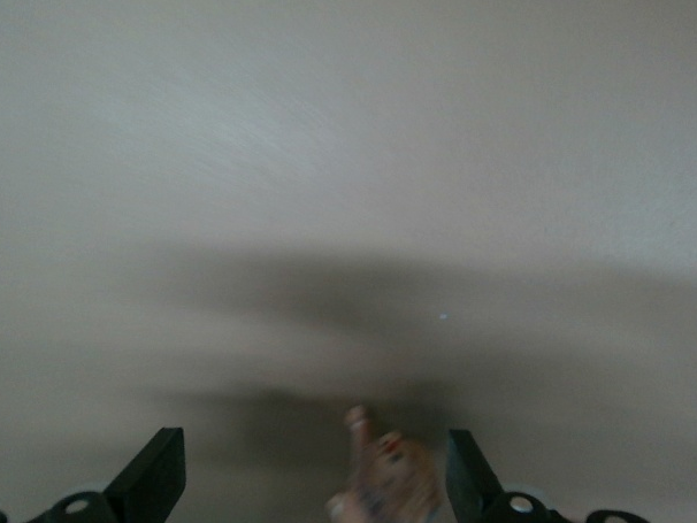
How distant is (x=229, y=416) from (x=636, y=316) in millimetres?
230

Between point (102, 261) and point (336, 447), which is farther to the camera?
point (336, 447)

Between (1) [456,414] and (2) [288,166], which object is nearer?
(2) [288,166]

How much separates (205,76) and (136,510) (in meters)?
0.18

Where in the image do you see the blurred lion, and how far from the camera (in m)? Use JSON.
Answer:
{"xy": [391, 486], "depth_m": 0.177}

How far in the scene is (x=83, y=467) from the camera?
227 millimetres

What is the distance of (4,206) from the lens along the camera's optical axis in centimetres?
20.8

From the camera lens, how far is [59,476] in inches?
8.91

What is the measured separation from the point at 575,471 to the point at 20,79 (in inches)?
13.90

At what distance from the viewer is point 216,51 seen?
8.19 inches

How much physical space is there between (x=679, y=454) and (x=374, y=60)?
0.28 m

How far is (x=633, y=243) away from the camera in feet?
0.79

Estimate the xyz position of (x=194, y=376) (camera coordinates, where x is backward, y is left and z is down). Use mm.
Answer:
(-227, 79, 59)

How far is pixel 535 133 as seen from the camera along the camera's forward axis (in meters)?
0.23

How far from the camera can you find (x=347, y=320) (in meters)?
0.23

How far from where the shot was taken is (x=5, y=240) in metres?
0.21

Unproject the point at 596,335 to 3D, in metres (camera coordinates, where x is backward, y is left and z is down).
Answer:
(-0.246, -0.138, 0.041)

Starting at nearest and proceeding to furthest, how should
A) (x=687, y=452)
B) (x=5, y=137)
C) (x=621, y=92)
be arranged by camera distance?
(x=5, y=137), (x=621, y=92), (x=687, y=452)
